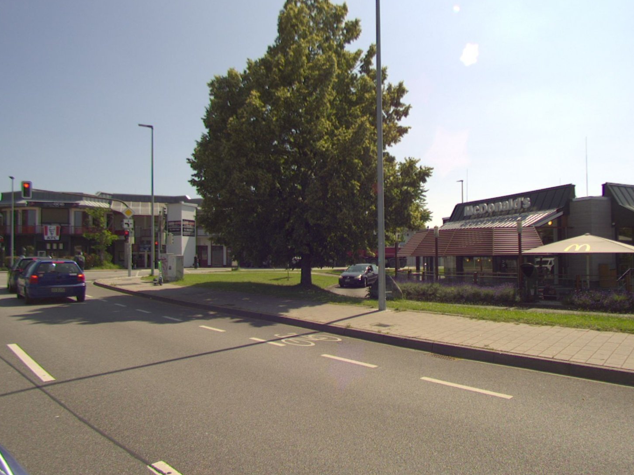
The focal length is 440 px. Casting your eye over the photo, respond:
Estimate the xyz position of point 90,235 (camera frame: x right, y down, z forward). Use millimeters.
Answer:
(-24839, -140, 49787)

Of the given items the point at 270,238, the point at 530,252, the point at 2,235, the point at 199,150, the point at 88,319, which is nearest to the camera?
the point at 88,319

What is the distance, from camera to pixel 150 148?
1080 inches

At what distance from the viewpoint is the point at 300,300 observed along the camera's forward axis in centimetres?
1293

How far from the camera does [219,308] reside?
1200cm

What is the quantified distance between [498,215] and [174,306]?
66.8ft

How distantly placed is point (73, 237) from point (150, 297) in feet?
143

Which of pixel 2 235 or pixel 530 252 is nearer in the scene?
pixel 530 252

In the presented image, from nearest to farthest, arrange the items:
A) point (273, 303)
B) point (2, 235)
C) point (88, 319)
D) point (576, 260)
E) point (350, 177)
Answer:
point (88, 319) → point (273, 303) → point (350, 177) → point (576, 260) → point (2, 235)

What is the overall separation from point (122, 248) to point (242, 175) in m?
52.7

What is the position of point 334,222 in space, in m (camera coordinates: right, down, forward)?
(0.58, -0.50, 14.21)

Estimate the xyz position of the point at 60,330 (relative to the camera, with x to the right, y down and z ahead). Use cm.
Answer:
(-510, 181, 906)

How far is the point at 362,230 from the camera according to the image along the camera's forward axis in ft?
56.0

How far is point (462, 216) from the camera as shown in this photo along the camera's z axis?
29824 millimetres

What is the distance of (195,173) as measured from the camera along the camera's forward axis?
14.9 m

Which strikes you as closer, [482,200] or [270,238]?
[270,238]

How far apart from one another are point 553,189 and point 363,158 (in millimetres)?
14394

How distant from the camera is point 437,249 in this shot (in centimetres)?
1953

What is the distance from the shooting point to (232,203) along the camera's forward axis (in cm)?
1603

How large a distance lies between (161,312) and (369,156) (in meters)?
7.80

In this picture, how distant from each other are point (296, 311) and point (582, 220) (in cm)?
1788

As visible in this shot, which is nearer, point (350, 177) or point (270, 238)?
point (350, 177)

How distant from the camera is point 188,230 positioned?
5418 cm
